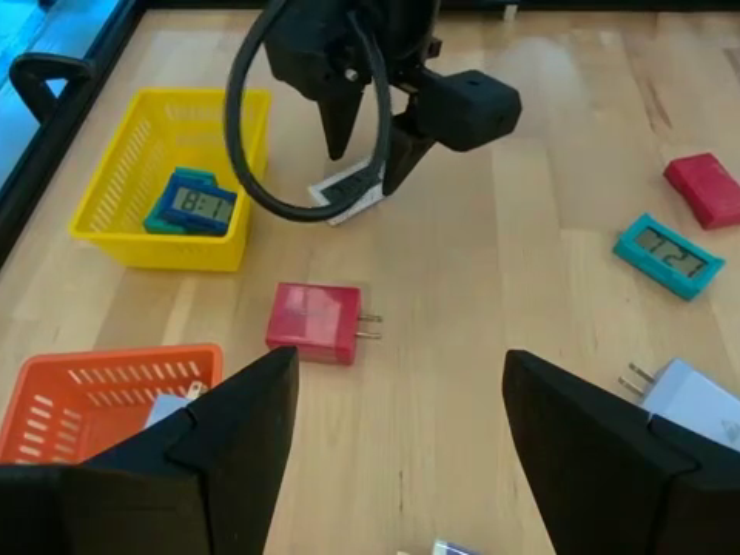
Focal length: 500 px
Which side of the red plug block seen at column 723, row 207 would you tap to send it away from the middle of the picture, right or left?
Left.

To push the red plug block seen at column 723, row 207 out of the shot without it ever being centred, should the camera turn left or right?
Left.

